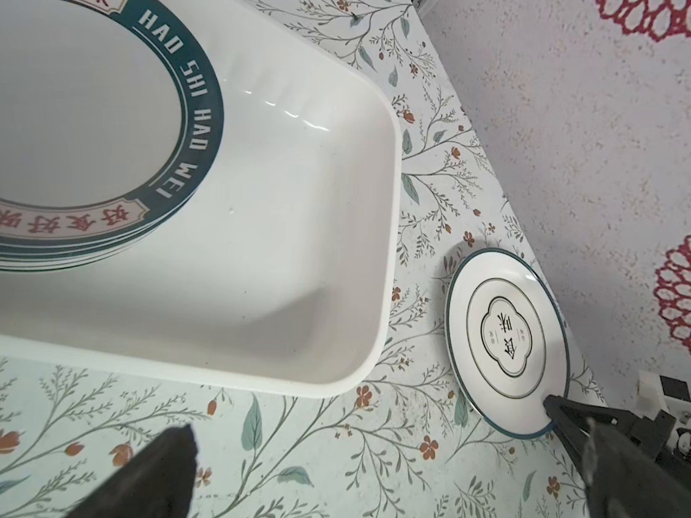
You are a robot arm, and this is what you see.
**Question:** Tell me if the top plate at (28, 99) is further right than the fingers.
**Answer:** No

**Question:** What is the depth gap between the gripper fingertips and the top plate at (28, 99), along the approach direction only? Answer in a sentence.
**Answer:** To be level with the top plate at (28, 99), the gripper must still advance 17.2 centimetres.

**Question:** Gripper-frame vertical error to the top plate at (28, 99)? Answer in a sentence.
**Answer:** From the hand camera's perspective, the top plate at (28, 99) is offset from the gripper centerline by 3.8 centimetres up.

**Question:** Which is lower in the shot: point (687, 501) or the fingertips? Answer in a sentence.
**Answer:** Point (687, 501) is lower in the shot.

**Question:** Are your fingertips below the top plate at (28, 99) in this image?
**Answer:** Yes.

